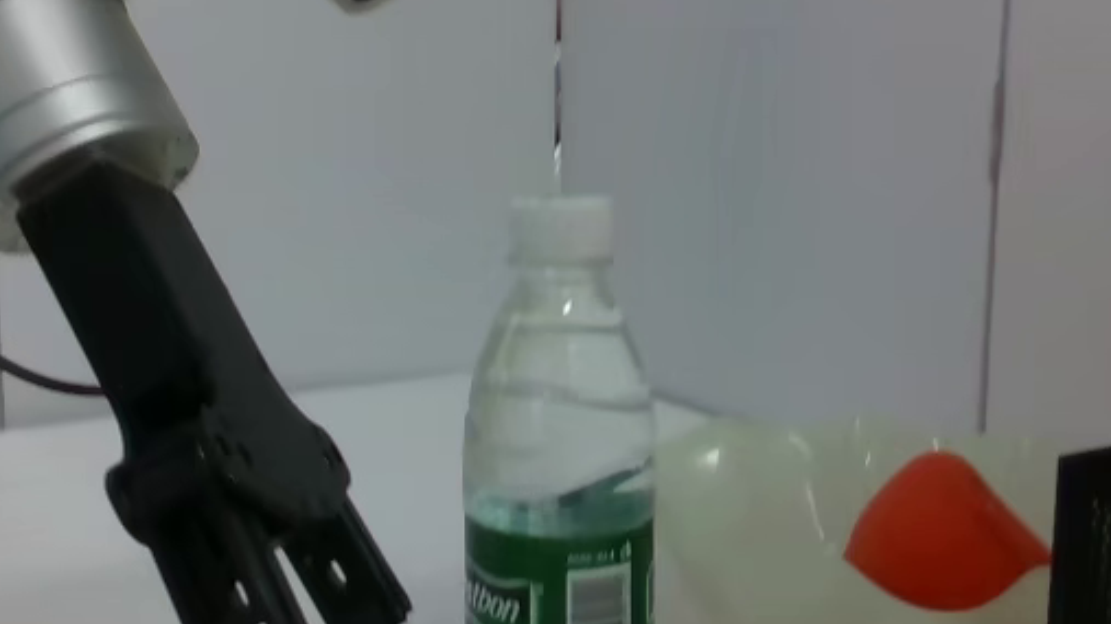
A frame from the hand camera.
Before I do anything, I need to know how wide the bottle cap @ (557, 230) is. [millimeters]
20 millimeters.
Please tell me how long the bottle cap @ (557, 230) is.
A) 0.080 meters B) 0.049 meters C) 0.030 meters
C
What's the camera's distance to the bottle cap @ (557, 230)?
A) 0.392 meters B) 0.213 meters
A
